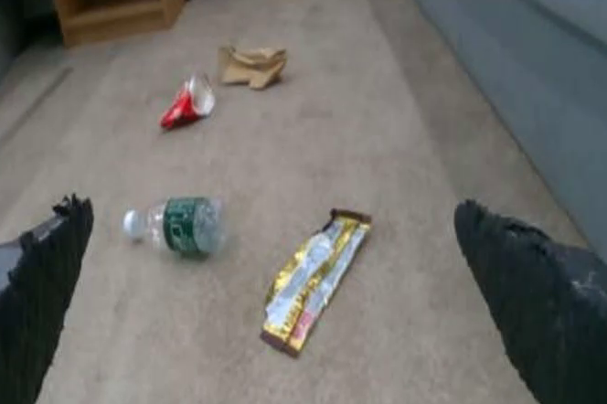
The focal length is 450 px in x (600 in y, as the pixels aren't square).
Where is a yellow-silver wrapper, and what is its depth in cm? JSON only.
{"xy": [303, 287], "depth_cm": 55.3}
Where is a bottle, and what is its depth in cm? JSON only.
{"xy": [184, 226], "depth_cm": 61.3}
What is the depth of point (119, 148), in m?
0.952
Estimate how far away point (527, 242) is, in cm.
9.8
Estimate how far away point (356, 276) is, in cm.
56.8
